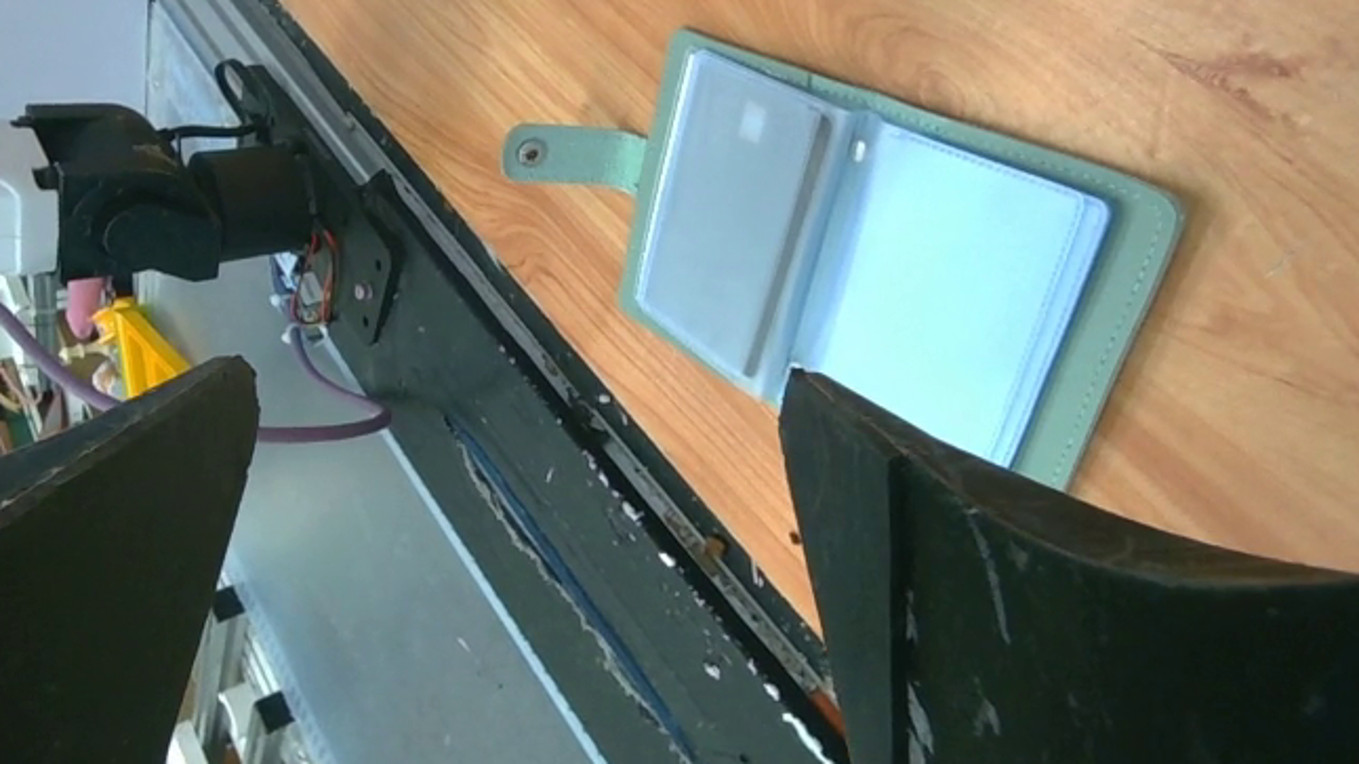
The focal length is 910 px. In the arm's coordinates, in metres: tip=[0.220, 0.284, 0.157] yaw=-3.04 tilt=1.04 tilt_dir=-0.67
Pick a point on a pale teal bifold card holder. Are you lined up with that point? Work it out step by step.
Pale teal bifold card holder: at (878, 247)
Going straight down, the gripper lands at: (937, 265)
Gap right in the image ≈ -0.017 m
Gap up in the image ≈ 0.002 m
Image right, in the arm's axes = (cos(yaw), sin(yaw)) = (cos(-3.04), sin(-3.04)) = (-0.995, -0.101)
Image up, in the arm's axes = (-sin(yaw), cos(yaw)) = (0.101, -0.995)
Move = gap right * image right + gap up * image up = -0.017 * (-0.995, -0.101) + 0.002 * (0.101, -0.995) = (0.017, 0.000) m
Target = tip + move = (0.220, 0.284) + (0.017, 0.000) = (0.237, 0.284) m
Length of the move = sqrt(0.017^2 + 0.000^2) = 0.017 m
Lined up (within 0.02 m)? 0.017 < 0.02, so yes
